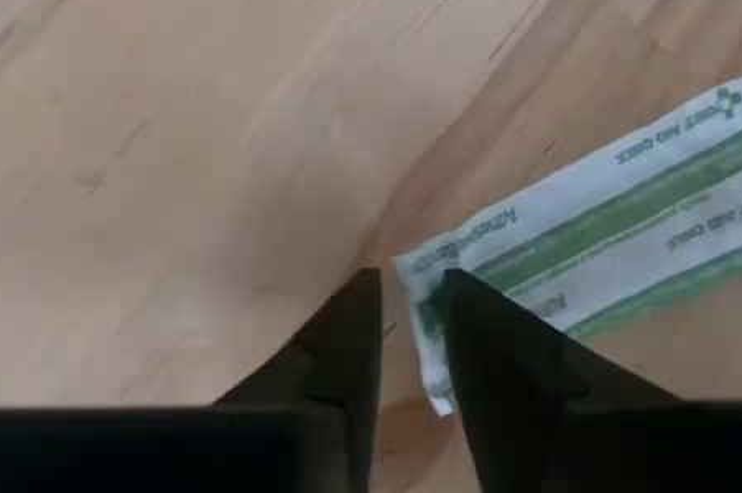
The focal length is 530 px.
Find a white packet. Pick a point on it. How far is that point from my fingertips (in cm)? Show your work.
Where the fingertips would meet: pixel (418, 287), depth ≈ 10.9 cm
White packet: pixel (680, 206), depth ≈ 10.6 cm
Forward = object depth - fingertip depth = 10.6 - 10.9 = -0.3 cm
Right of the fingertips ≈ 5.2 cm
Down from the fingertips ≈ -1.7 cm
Distance = √(forward² + right² + down²) = √((-0.3)² + 5.2² + (-1.7)²) = 5.5 cm
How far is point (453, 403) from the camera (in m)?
0.102
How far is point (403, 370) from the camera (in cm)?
10.1
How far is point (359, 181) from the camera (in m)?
0.100
